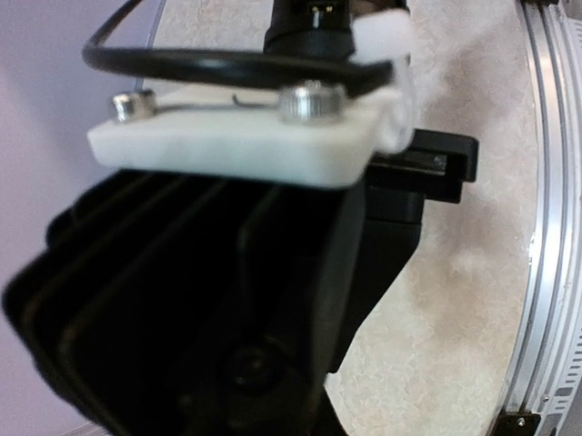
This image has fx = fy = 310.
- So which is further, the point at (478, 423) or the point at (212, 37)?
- the point at (212, 37)
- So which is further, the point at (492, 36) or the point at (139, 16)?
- the point at (139, 16)
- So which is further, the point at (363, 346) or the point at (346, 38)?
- the point at (363, 346)
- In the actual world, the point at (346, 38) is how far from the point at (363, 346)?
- about 0.386 m
